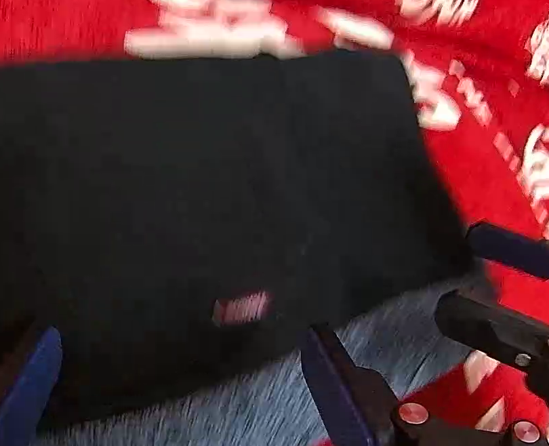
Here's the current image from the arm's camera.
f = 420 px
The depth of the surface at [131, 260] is 143 millimetres.
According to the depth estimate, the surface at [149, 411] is 117 millimetres from the camera.
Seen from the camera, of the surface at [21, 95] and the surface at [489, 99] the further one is the surface at [489, 99].
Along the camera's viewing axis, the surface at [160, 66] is 187 millimetres out.
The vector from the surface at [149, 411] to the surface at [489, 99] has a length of 642 millimetres.
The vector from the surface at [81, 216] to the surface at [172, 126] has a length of 59 millimetres.
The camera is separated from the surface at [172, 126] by 176 millimetres.
